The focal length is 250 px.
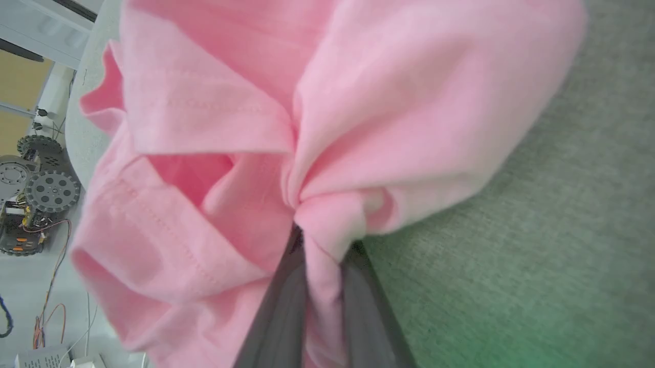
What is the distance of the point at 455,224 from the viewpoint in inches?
2.93

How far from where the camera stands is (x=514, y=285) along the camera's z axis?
0.065 metres

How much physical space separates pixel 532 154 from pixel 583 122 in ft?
0.045

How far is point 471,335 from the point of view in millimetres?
69

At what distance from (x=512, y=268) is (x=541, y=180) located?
0.080 feet

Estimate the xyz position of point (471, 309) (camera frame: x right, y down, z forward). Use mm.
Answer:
(40, 29, 70)

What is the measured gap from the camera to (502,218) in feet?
0.225

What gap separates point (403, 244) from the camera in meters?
0.082

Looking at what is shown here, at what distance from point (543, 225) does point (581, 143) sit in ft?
0.075

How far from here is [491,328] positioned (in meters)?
0.067

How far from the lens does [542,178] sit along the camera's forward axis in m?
0.065

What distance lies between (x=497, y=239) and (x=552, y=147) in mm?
28

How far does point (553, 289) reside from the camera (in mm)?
60

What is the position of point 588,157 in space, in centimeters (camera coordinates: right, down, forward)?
(6.5, -1.2, 6.0)

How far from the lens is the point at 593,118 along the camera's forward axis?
0.061 meters

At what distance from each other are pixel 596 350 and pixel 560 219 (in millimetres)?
32

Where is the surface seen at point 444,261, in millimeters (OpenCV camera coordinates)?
(35, 17, 75)
